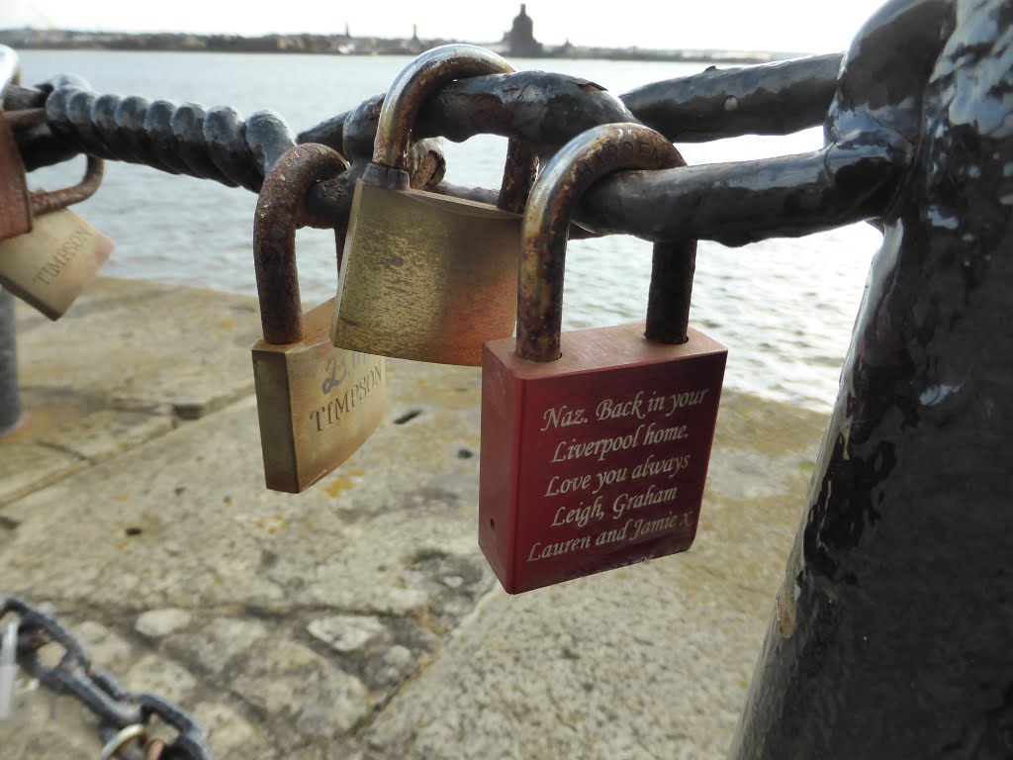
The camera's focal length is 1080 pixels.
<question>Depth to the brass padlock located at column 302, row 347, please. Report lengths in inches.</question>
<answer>approx. 8 inches</answer>
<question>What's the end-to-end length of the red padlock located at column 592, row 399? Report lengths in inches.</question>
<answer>approx. 3 inches</answer>
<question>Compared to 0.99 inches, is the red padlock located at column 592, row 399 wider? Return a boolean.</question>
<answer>true</answer>
